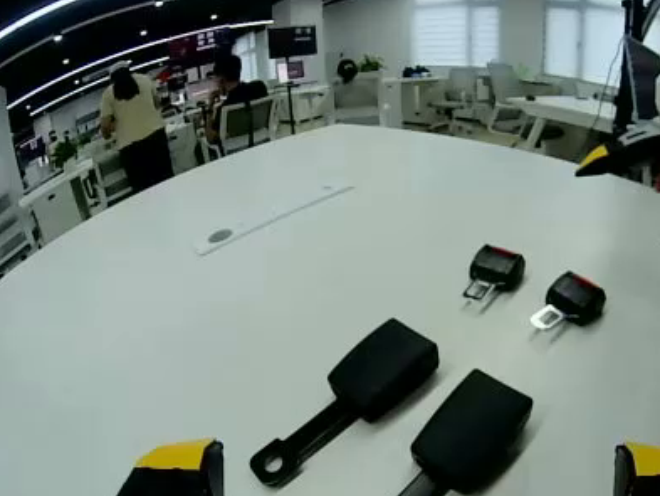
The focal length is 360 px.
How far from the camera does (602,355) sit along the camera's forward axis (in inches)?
8.72

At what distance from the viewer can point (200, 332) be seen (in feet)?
1.098

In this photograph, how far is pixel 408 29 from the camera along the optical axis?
4757 millimetres

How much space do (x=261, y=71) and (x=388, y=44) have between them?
2.345m

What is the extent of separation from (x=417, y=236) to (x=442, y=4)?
5396 millimetres

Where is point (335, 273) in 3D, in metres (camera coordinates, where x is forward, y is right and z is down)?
(0.384, 0.005, 0.027)

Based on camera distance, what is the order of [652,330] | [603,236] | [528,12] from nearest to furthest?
[652,330] → [603,236] → [528,12]

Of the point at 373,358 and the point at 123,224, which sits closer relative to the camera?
the point at 373,358

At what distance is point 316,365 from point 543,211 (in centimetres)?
39.0

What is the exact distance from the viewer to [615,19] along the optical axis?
2549mm

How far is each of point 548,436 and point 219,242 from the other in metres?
0.452

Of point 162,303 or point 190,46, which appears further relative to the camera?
point 190,46

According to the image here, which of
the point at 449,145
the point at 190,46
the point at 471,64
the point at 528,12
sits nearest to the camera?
the point at 449,145

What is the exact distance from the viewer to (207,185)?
2.379ft

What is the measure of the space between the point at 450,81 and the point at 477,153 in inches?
152.59

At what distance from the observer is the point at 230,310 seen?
35.7 centimetres

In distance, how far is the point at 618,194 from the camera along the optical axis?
476 mm

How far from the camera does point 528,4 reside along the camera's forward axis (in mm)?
3300

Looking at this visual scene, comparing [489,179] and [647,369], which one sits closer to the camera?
[647,369]

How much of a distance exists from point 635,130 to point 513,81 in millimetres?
3183

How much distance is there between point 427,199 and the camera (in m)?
0.516

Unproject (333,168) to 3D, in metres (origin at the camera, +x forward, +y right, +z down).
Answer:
(0.685, 0.003, -0.153)

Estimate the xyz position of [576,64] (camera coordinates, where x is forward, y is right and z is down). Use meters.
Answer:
(3.170, 2.848, -2.372)
